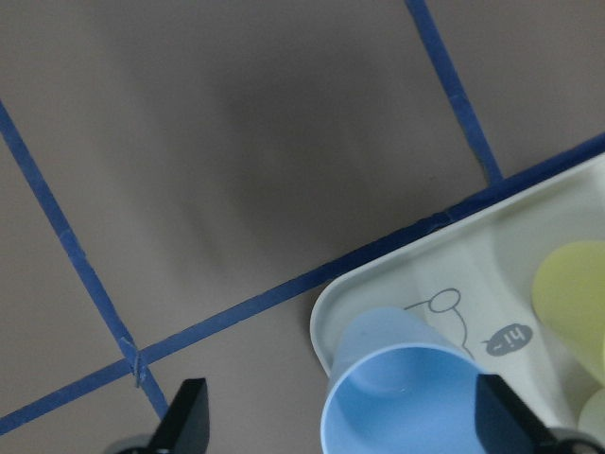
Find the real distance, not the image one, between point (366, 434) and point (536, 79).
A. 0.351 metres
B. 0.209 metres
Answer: B
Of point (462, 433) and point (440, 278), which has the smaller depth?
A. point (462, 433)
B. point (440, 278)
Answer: A
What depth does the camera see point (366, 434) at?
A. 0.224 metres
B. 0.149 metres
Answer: A
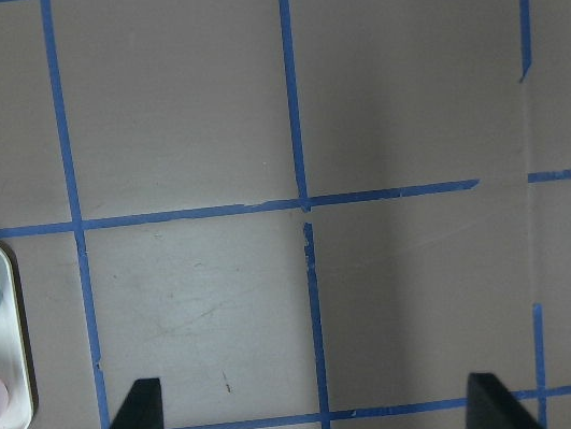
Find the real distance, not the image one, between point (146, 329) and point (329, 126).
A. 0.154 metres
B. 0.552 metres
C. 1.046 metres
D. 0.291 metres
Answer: D
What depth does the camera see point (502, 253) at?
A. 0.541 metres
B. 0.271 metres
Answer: A
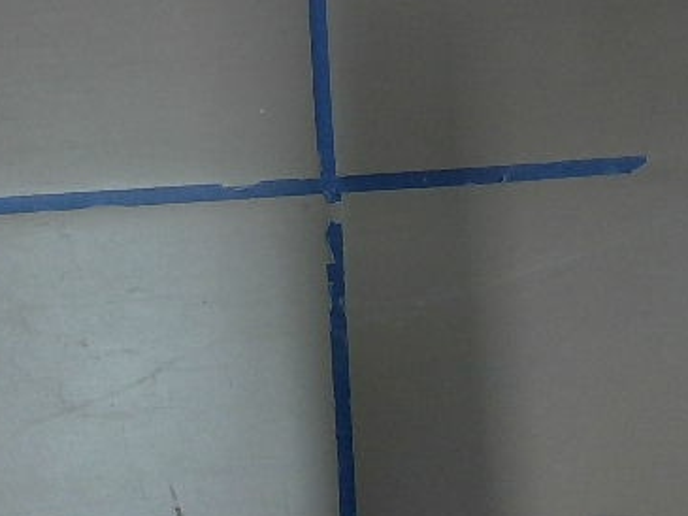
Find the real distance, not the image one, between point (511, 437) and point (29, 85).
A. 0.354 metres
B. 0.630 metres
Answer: A
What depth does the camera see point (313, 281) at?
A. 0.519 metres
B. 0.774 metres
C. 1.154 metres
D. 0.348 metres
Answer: A
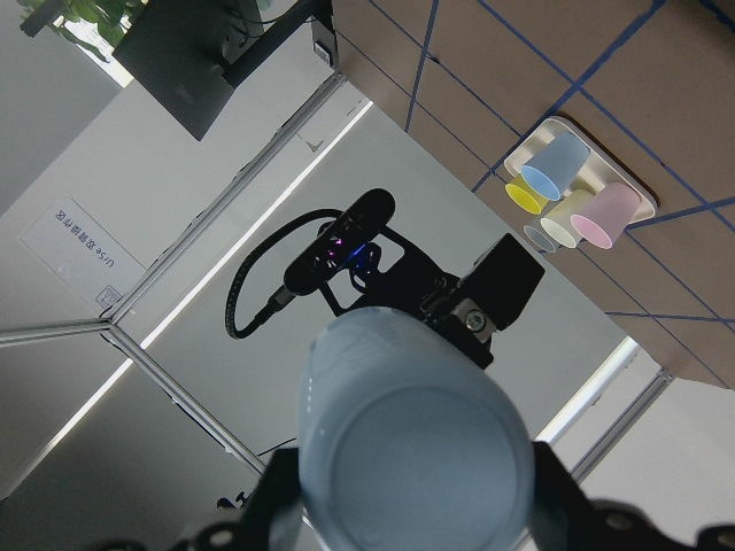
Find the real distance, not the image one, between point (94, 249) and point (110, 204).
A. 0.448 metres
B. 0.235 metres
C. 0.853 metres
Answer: B
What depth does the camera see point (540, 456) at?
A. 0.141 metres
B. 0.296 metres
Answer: A
